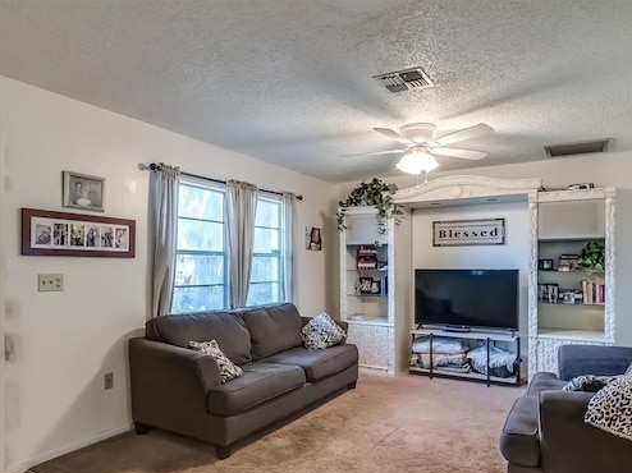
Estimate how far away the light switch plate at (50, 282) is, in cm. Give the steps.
Edges: (37, 282), (64, 282)
Actual size ≈ 17.8 cm
Apparent size = 64 - 37 = 27 px
Focal length ≈ 460 px
Depth = focal length × actual size / apparent size = 460 × 17.8 / 27 = 303.3 cm
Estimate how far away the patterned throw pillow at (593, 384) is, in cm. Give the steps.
Edges: (562, 390), (618, 377)
Actual size ≈ 28.1 cm
Apparent size = √((618 - 562)² + (390 - 377)²) = 57 px
Depth = focal length × actual size / apparent size = 460 × 28.1 / 57 = 226.8 cm
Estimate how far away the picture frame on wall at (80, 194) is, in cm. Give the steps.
Edges: (62, 191), (104, 191)
Actual size ≈ 29.5 cm
Apparent size = 104 - 62 = 42 px
Depth = focal length × actual size / apparent size = 460 × 29.5 / 42 = 323.1 cm
